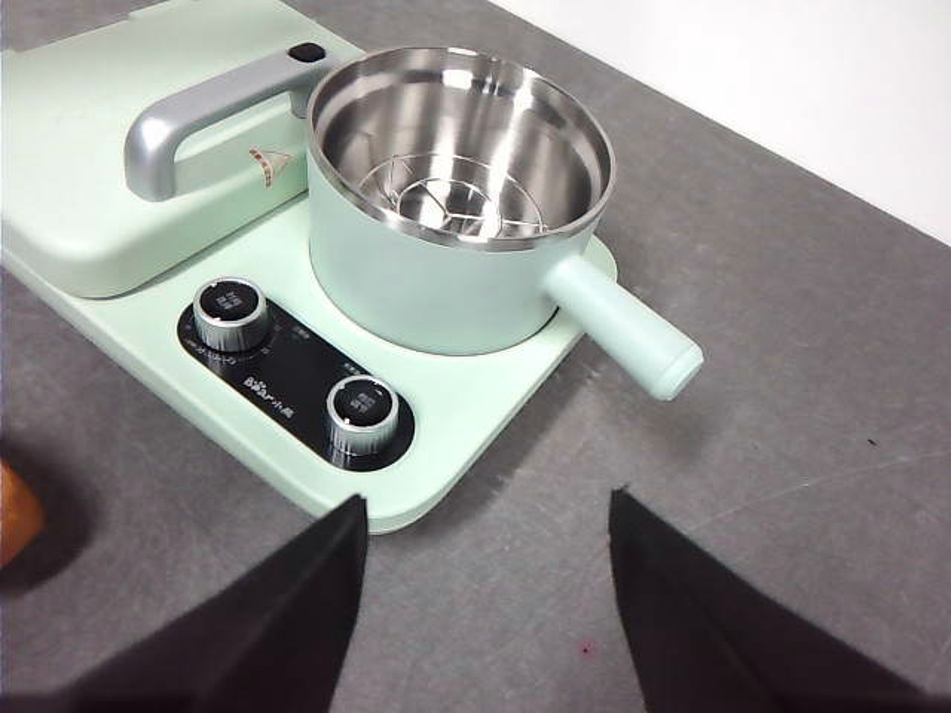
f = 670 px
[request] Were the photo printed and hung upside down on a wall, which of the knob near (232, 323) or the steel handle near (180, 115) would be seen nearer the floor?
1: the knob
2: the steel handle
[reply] 2
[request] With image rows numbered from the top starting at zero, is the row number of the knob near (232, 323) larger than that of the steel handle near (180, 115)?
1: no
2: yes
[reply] 2
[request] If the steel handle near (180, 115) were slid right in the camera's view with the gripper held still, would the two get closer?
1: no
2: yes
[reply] 2
